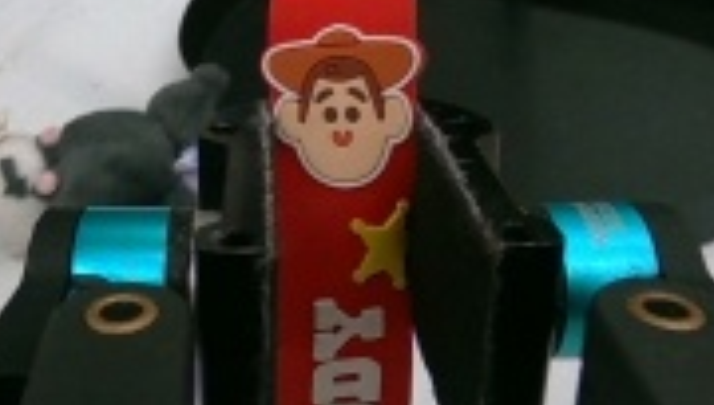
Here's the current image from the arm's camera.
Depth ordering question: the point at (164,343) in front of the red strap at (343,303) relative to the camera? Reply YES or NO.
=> YES.
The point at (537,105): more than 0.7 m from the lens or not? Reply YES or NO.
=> NO.
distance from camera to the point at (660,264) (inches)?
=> 3.3
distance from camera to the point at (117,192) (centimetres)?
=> 35.5
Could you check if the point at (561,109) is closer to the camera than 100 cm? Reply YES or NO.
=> YES.
